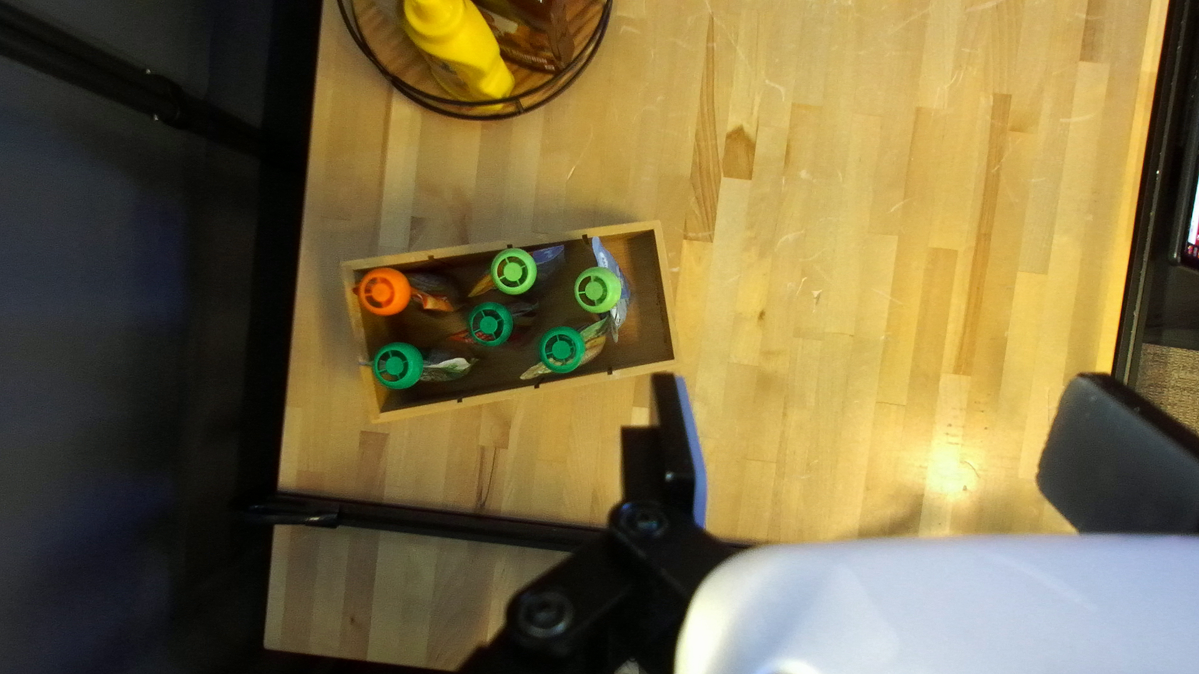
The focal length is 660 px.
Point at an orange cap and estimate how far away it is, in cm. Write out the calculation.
Pixel: (384, 291)
Edges: (359, 298), (409, 284)
Size in the image = √((409 - 359)² + (298 - 284)²) = 52 px
True size ≈ 3.5 cm
Depth = focal length · true size / size in the image = 660 · 3.5 / 52 = 44.4 cm
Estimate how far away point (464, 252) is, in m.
0.517
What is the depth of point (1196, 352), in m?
0.978
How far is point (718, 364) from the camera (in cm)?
61.7
